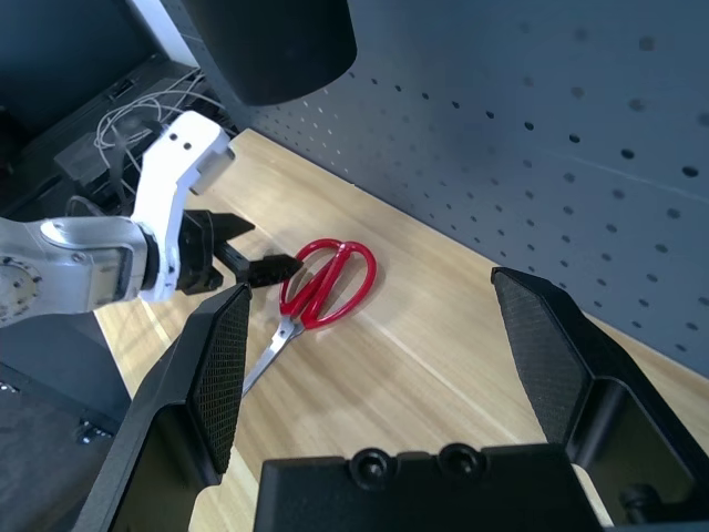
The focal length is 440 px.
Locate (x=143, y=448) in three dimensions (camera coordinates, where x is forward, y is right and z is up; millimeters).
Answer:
(73, -35, -31)

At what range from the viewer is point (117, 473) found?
69 millimetres

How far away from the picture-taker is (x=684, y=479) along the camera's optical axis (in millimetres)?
64

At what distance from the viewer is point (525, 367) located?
0.361 ft

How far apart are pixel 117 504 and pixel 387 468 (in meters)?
0.041

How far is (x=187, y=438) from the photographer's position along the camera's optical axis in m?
0.087

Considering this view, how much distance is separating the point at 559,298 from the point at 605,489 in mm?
40

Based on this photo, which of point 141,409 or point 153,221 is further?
point 153,221

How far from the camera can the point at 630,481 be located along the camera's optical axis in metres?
0.076

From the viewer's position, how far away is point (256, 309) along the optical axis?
0.420 metres

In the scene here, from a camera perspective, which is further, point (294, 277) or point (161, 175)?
point (294, 277)

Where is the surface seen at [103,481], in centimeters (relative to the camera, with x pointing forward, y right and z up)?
(6.8, -3.9, -3.4)

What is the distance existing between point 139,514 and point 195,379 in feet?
0.082

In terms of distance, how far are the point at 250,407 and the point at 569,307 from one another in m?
0.306

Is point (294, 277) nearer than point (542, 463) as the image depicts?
No

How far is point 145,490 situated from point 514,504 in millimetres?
59

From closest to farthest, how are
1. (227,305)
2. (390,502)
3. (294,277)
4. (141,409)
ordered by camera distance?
(390,502) < (141,409) < (227,305) < (294,277)

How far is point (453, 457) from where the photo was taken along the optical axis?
2.52 inches

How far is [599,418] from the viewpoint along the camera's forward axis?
8.4 cm

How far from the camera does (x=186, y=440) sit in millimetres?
87

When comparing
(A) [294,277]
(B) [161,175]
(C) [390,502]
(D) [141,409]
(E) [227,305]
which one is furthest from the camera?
(A) [294,277]

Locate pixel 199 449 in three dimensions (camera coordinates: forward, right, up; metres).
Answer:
(0.089, -0.031, -0.038)
